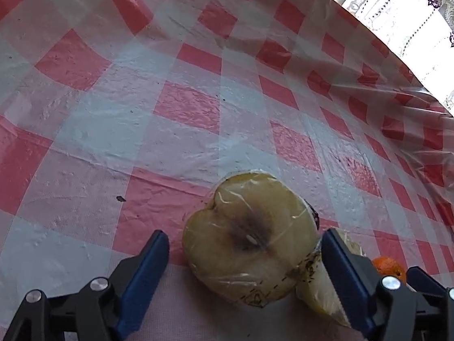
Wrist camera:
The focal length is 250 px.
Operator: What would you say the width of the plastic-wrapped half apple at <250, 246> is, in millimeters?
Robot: It measures about 55 millimeters.
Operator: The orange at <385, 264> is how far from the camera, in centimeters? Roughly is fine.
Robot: It's roughly 16 centimeters from the lens.
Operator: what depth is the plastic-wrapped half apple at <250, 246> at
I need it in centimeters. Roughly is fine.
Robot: About 11 centimeters from the camera.
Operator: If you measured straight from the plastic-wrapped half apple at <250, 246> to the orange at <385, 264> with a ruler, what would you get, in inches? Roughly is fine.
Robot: About 5 inches apart.
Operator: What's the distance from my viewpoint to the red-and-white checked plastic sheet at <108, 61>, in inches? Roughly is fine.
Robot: About 7 inches.
